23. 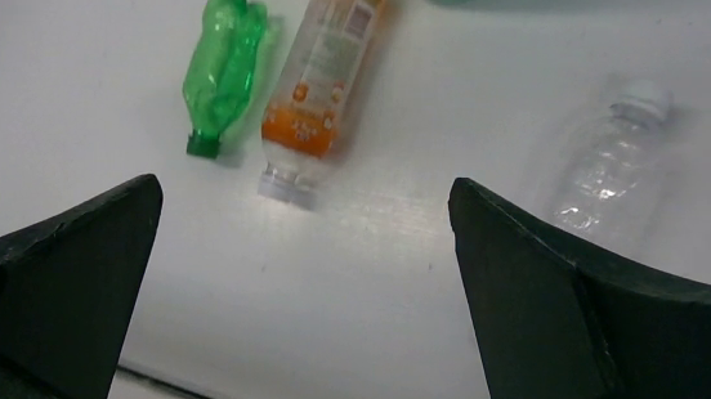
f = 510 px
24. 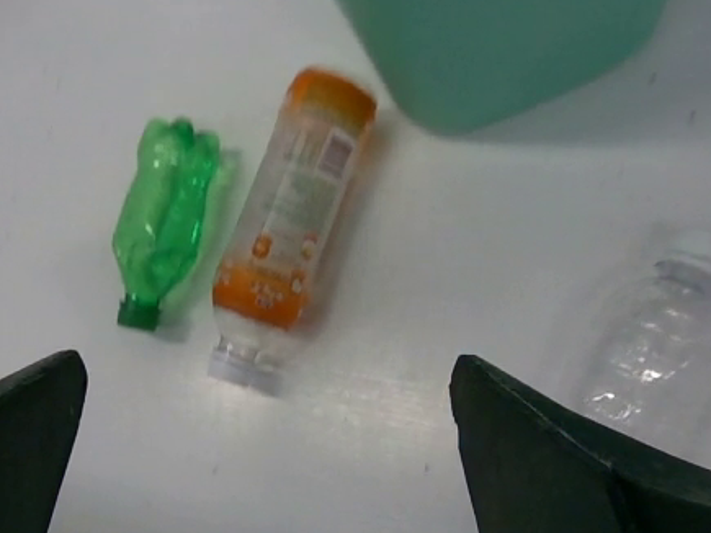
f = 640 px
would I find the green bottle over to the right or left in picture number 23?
Left.
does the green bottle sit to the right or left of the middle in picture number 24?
Left.
